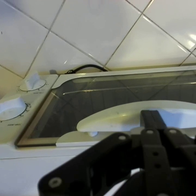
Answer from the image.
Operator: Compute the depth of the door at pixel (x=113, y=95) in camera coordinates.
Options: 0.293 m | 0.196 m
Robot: 0.293 m
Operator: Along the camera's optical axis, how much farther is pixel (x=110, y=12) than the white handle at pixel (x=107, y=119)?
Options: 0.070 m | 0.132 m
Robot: 0.132 m
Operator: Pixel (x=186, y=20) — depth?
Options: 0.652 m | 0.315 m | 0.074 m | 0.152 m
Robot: 0.315 m
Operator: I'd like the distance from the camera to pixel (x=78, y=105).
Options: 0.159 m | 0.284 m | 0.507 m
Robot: 0.284 m
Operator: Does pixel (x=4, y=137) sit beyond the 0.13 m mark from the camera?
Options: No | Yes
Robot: Yes
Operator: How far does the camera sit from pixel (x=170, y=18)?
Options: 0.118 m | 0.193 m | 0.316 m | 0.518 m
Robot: 0.316 m
